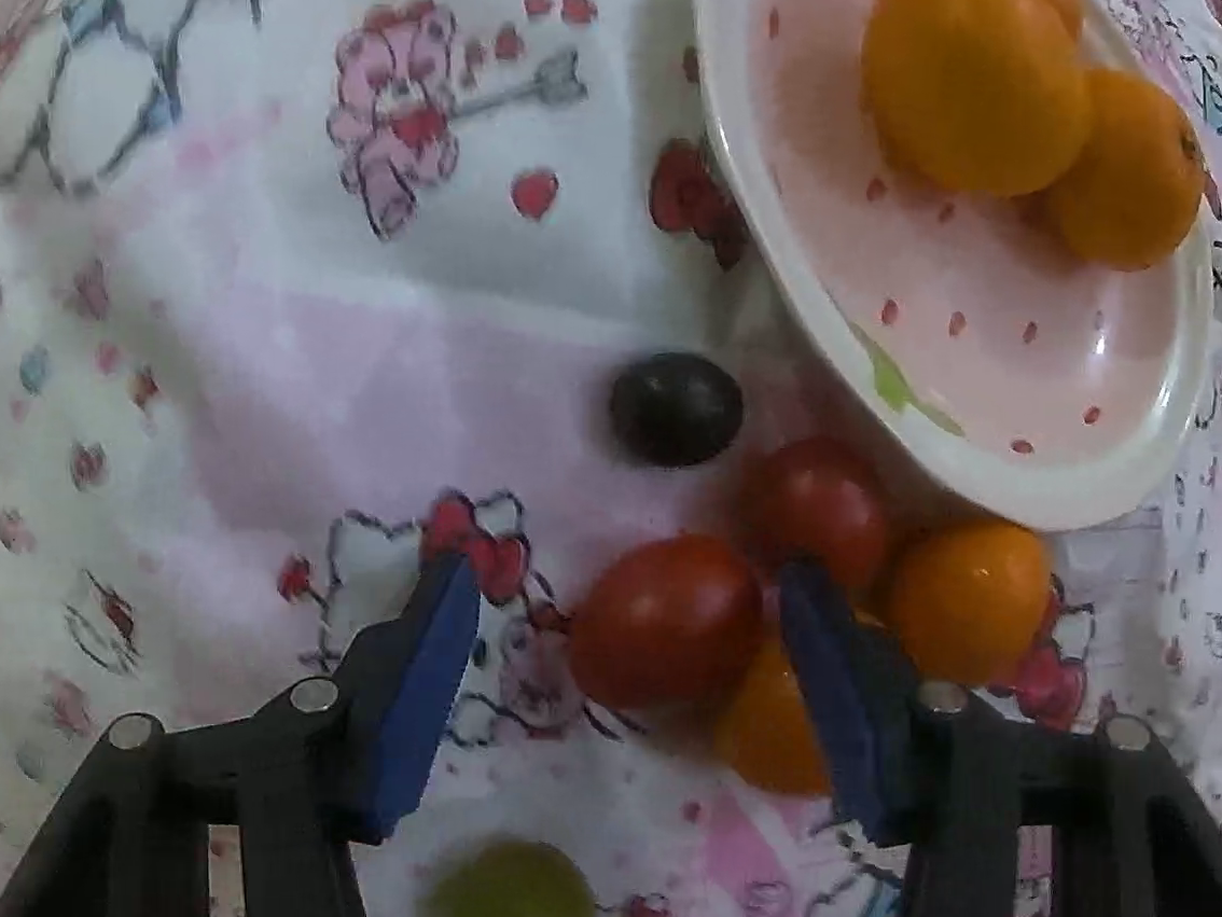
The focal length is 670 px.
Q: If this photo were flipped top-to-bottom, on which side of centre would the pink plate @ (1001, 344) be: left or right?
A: right
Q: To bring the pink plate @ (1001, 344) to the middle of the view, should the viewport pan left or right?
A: right
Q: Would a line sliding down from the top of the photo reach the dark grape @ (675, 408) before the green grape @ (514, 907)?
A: yes
